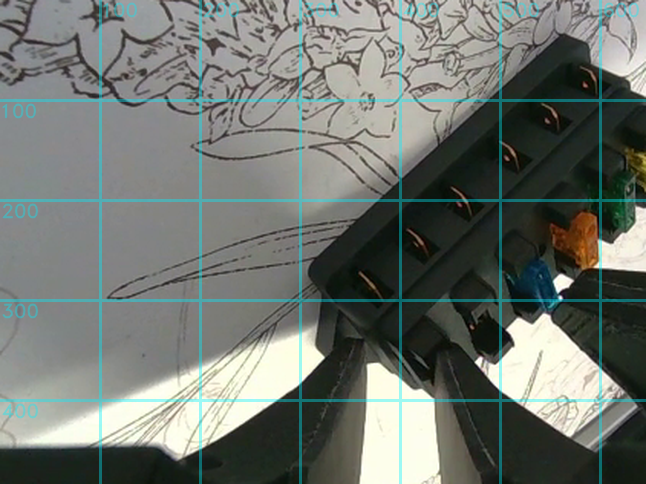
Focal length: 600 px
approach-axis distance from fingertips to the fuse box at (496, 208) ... 22 mm
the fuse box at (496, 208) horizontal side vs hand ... right
